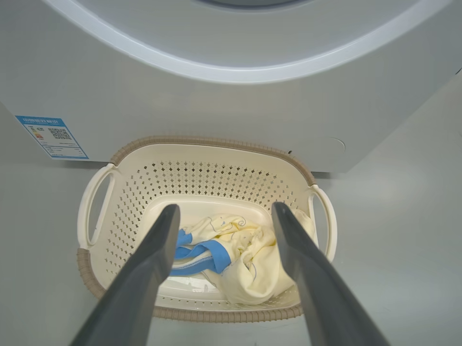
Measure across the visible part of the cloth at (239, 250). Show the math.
Actual size: about 9.6 cm
Edges: (223, 292), (250, 223)
Size in pixels = sqrt((250 - 223)^2 + (292 - 223)^2) = 74 px
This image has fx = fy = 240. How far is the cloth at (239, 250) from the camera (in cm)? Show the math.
Distance from the camera = focal length * actual size / size in pixels = 240 * 9.6 / 74 = 31.1 cm
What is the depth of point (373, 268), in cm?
38.4
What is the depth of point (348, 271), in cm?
37.5
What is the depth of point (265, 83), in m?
0.244
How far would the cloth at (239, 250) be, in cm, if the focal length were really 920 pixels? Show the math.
Distance from the camera = focal length * actual size / size in pixels = 920 * 9.6 / 74 = 119.4 cm
